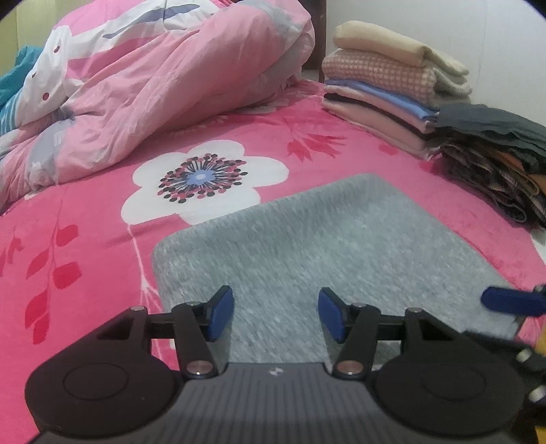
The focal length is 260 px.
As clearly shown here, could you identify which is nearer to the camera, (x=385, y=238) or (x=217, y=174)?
(x=385, y=238)

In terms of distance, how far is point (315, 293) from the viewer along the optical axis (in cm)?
15.9

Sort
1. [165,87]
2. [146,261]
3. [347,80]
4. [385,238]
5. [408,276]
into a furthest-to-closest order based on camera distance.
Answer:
1. [347,80]
2. [165,87]
3. [146,261]
4. [385,238]
5. [408,276]

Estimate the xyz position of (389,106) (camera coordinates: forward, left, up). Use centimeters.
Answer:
(40.5, -21.3, 24.0)

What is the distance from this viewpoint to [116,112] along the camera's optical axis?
15.48 inches

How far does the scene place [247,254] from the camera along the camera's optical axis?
17.4 cm

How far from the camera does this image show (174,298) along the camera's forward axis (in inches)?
6.17

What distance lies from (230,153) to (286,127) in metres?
0.149

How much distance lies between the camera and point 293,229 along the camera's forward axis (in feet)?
0.613

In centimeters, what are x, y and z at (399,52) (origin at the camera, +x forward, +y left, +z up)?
(31.5, -21.0, 30.8)

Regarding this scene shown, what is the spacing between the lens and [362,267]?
6.70 inches

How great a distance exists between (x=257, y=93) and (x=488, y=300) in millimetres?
582

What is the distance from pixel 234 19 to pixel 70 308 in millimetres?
535

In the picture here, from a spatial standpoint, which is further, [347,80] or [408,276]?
[347,80]

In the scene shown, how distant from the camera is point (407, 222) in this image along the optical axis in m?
0.196

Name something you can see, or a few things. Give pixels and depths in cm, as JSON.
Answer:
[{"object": "folded grey cloth", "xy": [317, 239], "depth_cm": 18.8}, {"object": "pink bed", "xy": [85, 219], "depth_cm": 30.6}]

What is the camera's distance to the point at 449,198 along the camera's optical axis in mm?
308

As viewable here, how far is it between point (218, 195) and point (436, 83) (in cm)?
41.4
